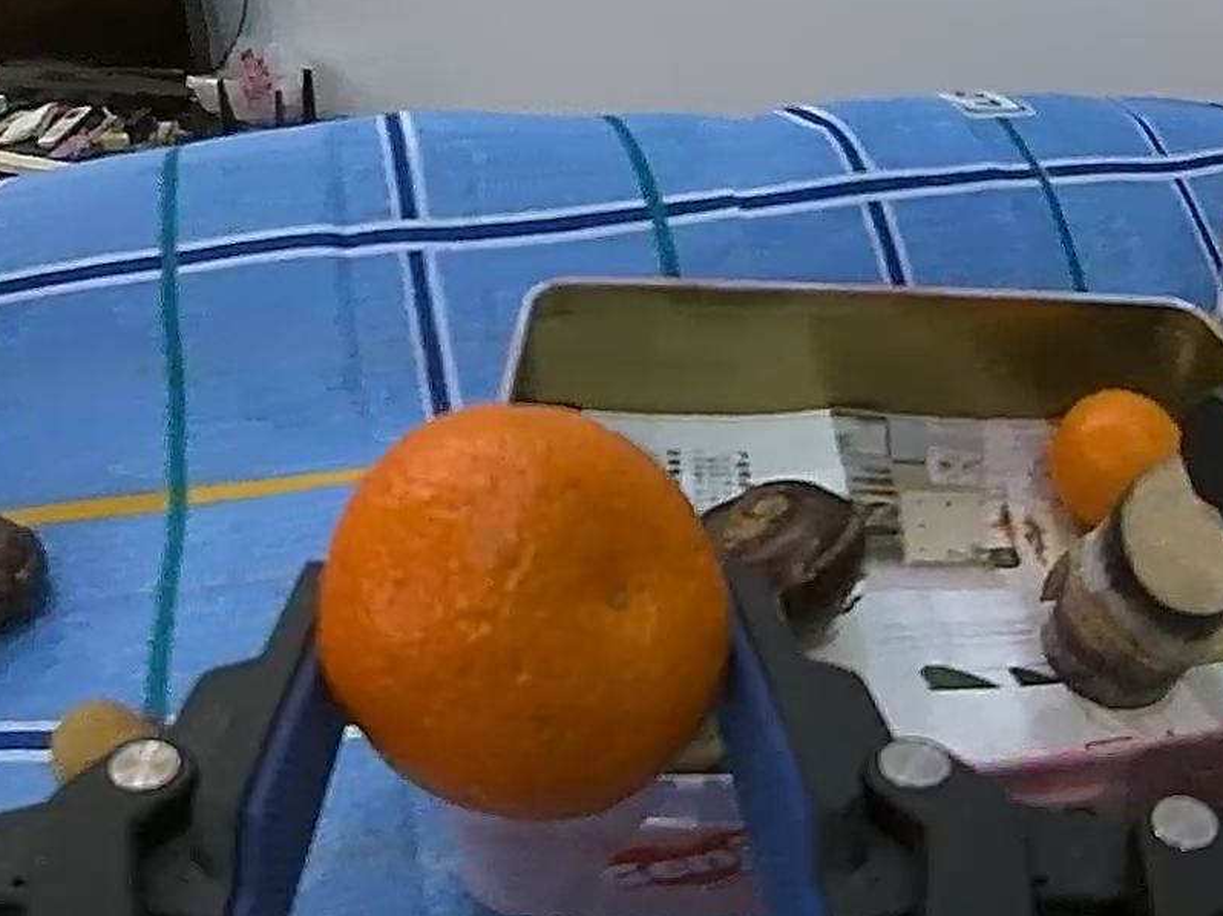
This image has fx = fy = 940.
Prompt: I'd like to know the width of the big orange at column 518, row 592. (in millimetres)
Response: 43

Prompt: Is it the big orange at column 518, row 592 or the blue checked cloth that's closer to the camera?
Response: big orange

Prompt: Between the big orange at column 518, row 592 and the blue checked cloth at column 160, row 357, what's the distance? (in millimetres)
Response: 215

